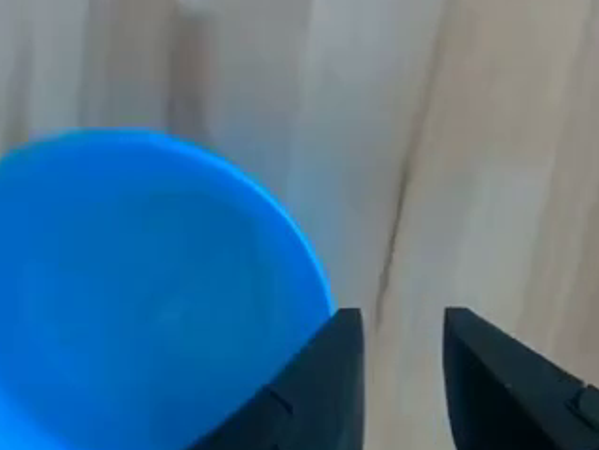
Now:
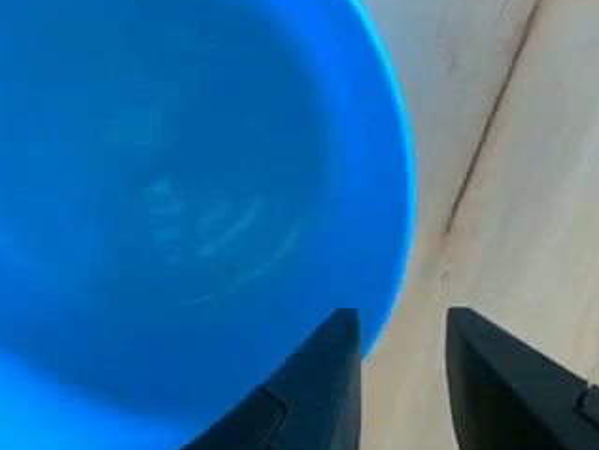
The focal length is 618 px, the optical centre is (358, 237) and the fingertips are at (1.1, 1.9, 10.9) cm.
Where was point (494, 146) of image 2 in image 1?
[398, 260]
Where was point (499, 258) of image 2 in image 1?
[419, 330]
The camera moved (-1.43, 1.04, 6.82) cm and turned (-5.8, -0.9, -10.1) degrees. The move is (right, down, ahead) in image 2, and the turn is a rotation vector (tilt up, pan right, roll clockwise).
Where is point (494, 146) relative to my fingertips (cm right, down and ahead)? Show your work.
In image 1: (398, 260)
Lens distortion: small
With the camera's turn undone = (398, 260) rotated by (5.8, 0.9, 10.1) degrees = (409, 205)
Parallax in x = 409 − 494 = -85 px
Pixels from centre = 409 − 358 = 51 px
Depth = (focal length × move right − pixels from centre × move ahead) ÷ parallax = (618 × (-1.43) − 51 × 6.82) ÷ (-85) = (-883.74 − 347.82) ÷ (-85) = -1231.56 ÷ (-85) = 14.5 cm
Right of the camera = (x − centre x) × depth ÷ focal length = (494 − 358) × 14.5 ÷ 618 = 3.2 cm
Down from the camera = (y − centre y) × depth ÷ focal length = (146 − 237) × 14.5 ÷ 618 = -2.1 cm
Offset = (right, down, depth) − fingertips = (3.2, -2.1, 14.5) − (1.1, 1.9, 10.9) = (2.1, -4.0, 3.6) cm
Between the fingers? no
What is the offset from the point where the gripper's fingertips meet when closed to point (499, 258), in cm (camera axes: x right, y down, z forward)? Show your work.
In image 1: (419, 330)
Lens distortion: small
With the camera's turn undone = (419, 330) rotated by (5.8, 0.9, 10.1) degrees = (416, 277)
Parallax in x = 416 − 499 = -83 px
Pixels from centre = 416 − 358 = 58 px
Depth = (focal length × move right − pixels from centre × move ahead) ÷ parallax = (618 × (-1.43) − 58 × 6.82) ÷ (-83) = (-883.74 − 395.56) ÷ (-83) = -1279.3 ÷ (-83) = 15.4 cm
Right of the camera = (x − centre x) × depth ÷ focal length = (499 − 358) × 15.4 ÷ 618 = 3.5 cm
Down from the camera = (y − centre y) × depth ÷ focal length = (258 − 237) × 15.4 ÷ 618 = 0.5 cm
Offset = (right, down, depth) − fingertips = (3.5, 0.5, 15.4) − (1.1, 1.9, 10.9) = (2.4, -1.4, 4.5) cm
Between the fingers? no
